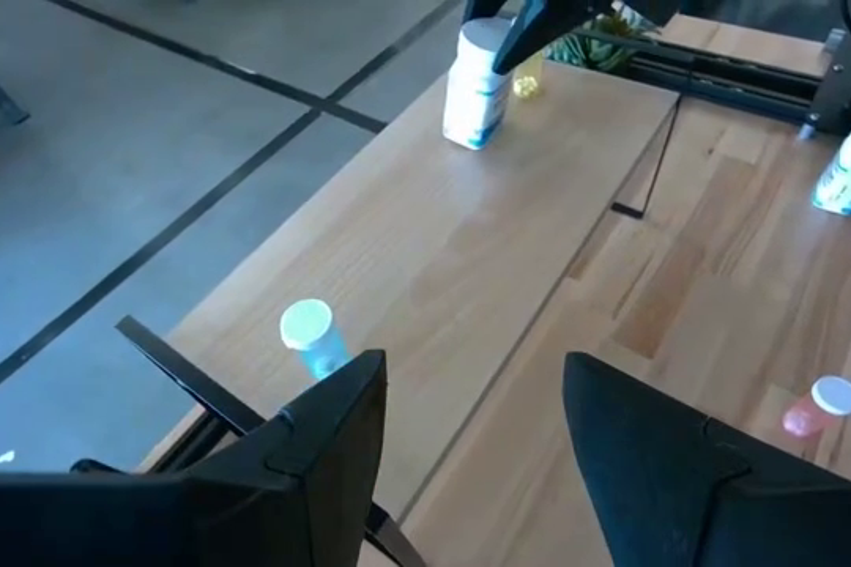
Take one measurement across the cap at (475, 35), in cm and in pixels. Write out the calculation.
Actual size: about 3.0 cm
Endpoints: (460, 29), (499, 46)
Apparent size = sqrt((499 - 460)^2 + (46 - 29)^2) = 43 px
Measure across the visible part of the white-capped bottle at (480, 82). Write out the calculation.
Actual size: about 4.4 cm
Endpoints: (448, 79), (509, 86)
Apparent size = sqrt((509 - 448)^2 + (86 - 79)^2) = 61 px
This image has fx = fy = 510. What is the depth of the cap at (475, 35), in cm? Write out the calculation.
Depth = focal length * actual size / apparent size = 510 * 3.0 / 43 = 35.6 cm
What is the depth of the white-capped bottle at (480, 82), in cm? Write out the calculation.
Depth = focal length * actual size / apparent size = 510 * 4.4 / 61 = 36.8 cm
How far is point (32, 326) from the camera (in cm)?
166.7
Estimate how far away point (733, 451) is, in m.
0.066
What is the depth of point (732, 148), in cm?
57.6
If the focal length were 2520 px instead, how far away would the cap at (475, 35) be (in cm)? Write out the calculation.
Depth = focal length * actual size / apparent size = 2520 * 3.0 / 43 = 175.8 cm
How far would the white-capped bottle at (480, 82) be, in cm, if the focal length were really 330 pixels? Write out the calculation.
Depth = focal length * actual size / apparent size = 330 * 4.4 / 61 = 23.8 cm
